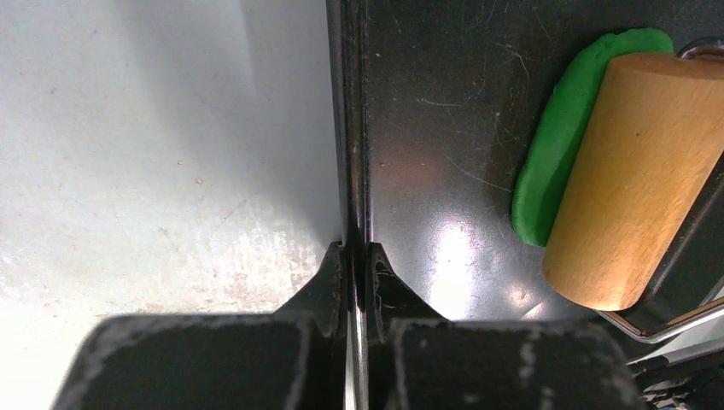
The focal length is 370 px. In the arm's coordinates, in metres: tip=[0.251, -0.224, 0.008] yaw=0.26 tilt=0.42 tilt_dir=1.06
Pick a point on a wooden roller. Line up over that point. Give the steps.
Wooden roller: at (652, 144)
Spot straight below the gripper: (354, 241)
Offset right in the picture: about 0.097 m
Offset up in the picture: about 0.047 m
Picture right, in the arm's axes = (cos(yaw), sin(yaw)) = (cos(0.26), sin(0.26)) = (0.966, 0.257)
Picture up, in the arm's axes = (-sin(yaw), cos(yaw)) = (-0.257, 0.966)
Move = offset right * picture right + offset up * picture up = 0.097 * (0.966, 0.257) + 0.047 * (-0.257, 0.966) = (0.082, 0.070) m
New position = tip + move = (0.251, -0.224) + (0.082, 0.070) = (0.333, -0.154) m
Distance to move = sqrt(0.082^2 + 0.070^2) = 0.108 m
Lined up before moving (within 0.02 m)? 0.108 >= 0.02, so no
